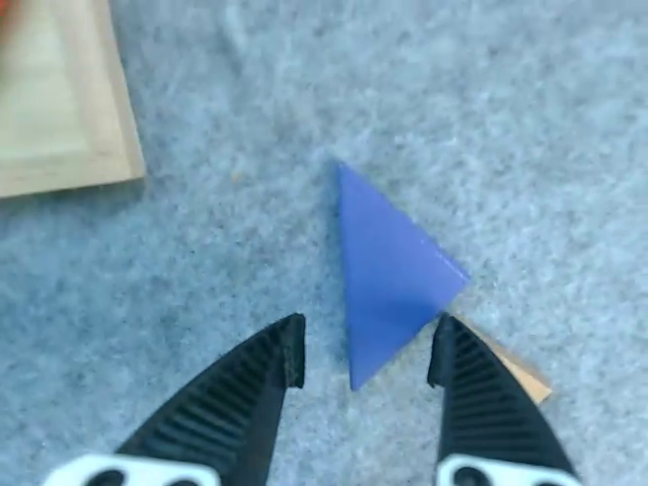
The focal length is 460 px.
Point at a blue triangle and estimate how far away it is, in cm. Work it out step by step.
Position in the image: (401, 278)
Edge pixels: (344, 277), (462, 269)
Size in pixels = sqrt((462 - 344)^2 + (277 - 269)^2) = 118 px
Real size ≈ 3.2 cm
Depth = focal length * real size / size in pixels = 460 * 3.2 / 118 = 12.5 cm
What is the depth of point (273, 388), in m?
0.105
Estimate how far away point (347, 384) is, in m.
0.143
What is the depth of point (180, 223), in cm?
13.3
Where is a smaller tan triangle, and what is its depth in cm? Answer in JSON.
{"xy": [543, 392], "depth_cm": 13.0}
